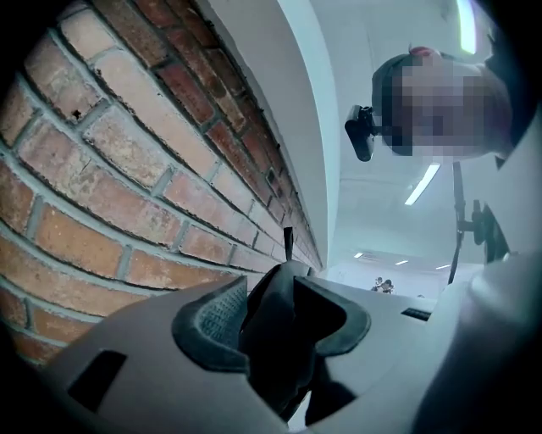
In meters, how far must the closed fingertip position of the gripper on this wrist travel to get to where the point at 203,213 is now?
0.151

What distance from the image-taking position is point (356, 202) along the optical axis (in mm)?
2575

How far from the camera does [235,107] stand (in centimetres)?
20.2

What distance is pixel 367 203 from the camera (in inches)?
95.92

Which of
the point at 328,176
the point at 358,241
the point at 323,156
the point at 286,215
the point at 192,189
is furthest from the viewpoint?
the point at 358,241

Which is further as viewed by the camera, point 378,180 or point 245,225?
point 378,180

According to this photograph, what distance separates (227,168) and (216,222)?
3.92 inches

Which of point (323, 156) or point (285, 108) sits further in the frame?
point (323, 156)

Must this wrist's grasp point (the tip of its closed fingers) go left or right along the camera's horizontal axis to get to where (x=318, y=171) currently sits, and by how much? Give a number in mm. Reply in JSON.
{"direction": "right", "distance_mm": 128}

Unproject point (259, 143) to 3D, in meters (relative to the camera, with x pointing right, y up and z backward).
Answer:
(-0.027, 0.174, -0.285)

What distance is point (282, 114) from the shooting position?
0.228m

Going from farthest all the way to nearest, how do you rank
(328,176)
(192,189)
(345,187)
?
1. (345,187)
2. (328,176)
3. (192,189)

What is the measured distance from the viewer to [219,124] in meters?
0.184

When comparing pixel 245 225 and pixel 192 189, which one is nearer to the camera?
pixel 192 189

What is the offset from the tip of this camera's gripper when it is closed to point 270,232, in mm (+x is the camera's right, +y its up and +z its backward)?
(-9, 1, -286)

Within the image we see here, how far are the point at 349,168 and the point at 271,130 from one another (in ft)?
7.222

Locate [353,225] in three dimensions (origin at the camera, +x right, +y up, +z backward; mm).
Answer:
(2226, -271, -3103)

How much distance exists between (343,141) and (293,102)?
6.288ft

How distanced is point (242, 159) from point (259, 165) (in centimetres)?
6.0

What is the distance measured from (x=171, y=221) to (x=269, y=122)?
1.055 ft

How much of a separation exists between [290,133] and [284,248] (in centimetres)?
41.0

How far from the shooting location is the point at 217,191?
207mm

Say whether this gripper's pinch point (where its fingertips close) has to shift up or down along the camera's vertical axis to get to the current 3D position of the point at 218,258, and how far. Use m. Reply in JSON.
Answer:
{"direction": "down", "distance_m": 0.026}

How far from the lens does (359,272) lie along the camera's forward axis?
377.4cm

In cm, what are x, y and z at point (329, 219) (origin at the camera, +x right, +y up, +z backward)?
(30.9, -1.7, -63.8)

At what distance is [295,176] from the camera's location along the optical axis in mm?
403

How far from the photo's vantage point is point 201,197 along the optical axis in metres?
0.184
